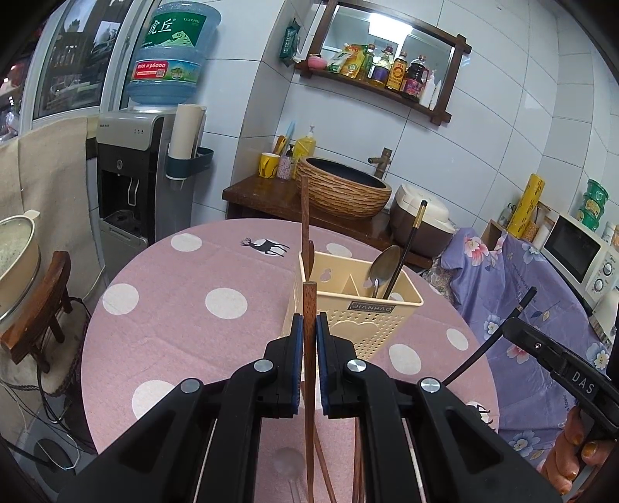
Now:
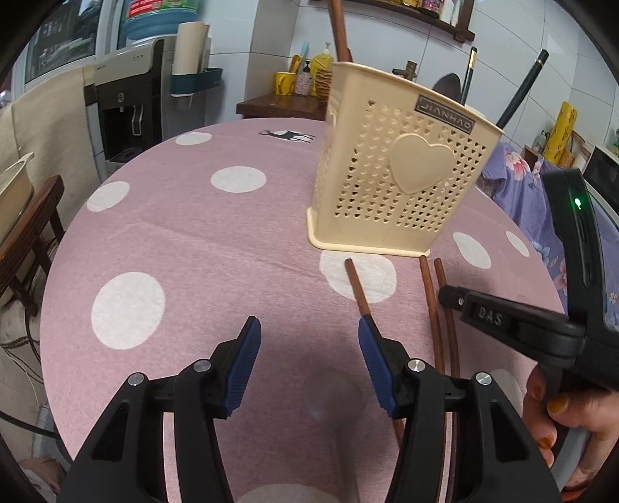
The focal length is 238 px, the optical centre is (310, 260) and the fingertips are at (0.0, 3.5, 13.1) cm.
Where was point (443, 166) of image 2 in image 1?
[368, 331]
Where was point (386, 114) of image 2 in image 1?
[327, 313]
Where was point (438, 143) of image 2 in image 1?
[364, 322]
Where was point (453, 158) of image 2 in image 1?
[376, 327]
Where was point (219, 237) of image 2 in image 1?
[216, 361]
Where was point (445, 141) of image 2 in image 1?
[370, 320]
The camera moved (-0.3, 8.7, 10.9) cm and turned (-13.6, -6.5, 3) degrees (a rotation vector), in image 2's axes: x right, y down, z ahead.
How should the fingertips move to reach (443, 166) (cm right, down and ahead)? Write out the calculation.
Match in image 1: (368, 331)
Lens distortion: too large to triangulate
Depth by eye ≈ 15.0 cm
Right of the camera ≈ 10.1 cm
Down from the camera ≈ -7.1 cm
From the fingertips = (right, down, depth) − fingertips = (10.1, -7.1, 15.0) − (0.0, 3.5, 13.1) = (10.1, -10.6, 1.9) cm
Is that point where the fingertips would close? no
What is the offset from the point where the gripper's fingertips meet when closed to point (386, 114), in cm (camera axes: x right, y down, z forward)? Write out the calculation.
Match in image 1: (327, 313)
Lens distortion: too large to triangulate
Depth by eye ≈ 12.3 cm
Right of the camera ≈ 4.8 cm
Down from the camera ≈ -9.1 cm
From the fingertips = (right, down, depth) − fingertips = (4.8, -9.1, 12.3) − (0.0, 3.5, 13.1) = (4.8, -12.6, -0.8) cm
Is that point where the fingertips would close? no
